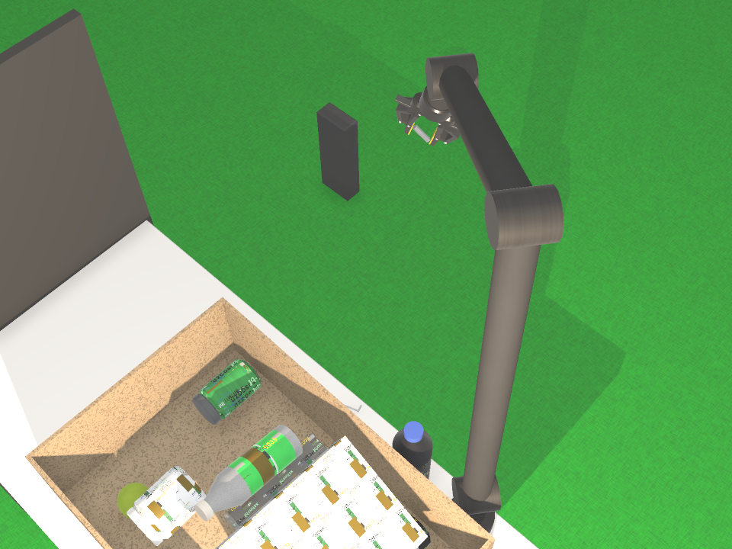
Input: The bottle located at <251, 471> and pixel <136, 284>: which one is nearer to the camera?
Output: the bottle located at <251, 471>
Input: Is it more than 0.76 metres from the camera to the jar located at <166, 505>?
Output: yes
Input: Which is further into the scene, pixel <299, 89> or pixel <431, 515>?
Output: pixel <299, 89>
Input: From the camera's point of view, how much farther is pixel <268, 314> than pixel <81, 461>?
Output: roughly 0.95 metres
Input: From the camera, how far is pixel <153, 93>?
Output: roughly 2.93 metres
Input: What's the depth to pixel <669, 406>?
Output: roughly 2.29 metres
